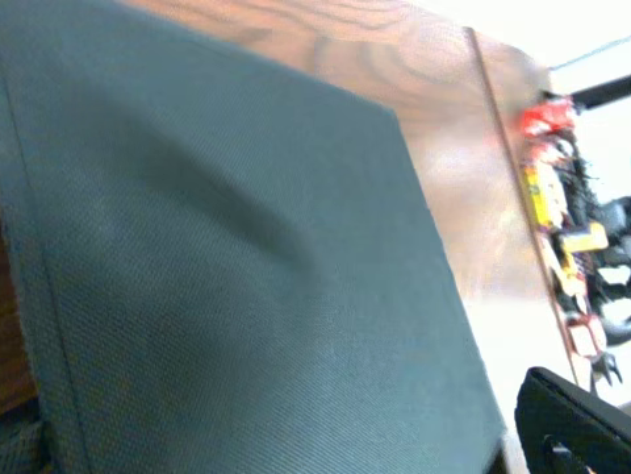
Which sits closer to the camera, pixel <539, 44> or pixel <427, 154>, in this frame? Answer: pixel <427, 154>
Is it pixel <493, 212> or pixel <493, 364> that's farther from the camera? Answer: pixel <493, 212>
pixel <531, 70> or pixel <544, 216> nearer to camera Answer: pixel <544, 216>
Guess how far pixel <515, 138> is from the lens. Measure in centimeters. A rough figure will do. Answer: 88cm
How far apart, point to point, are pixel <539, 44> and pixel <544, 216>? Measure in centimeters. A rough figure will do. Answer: 76cm
